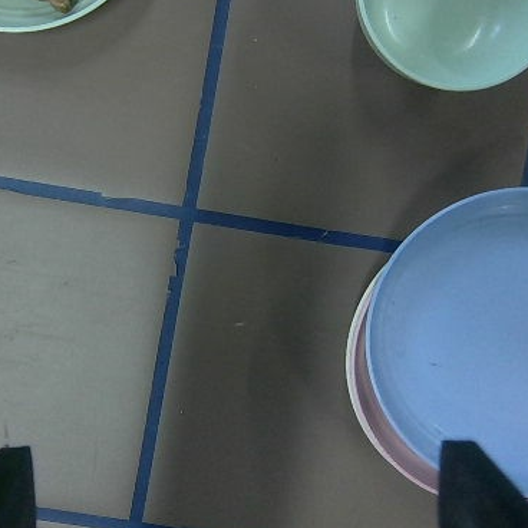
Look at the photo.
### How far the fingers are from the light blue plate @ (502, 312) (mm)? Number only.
398

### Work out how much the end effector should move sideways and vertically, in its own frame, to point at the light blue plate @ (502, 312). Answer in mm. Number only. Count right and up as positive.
(222, -47)

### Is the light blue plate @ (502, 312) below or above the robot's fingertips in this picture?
above

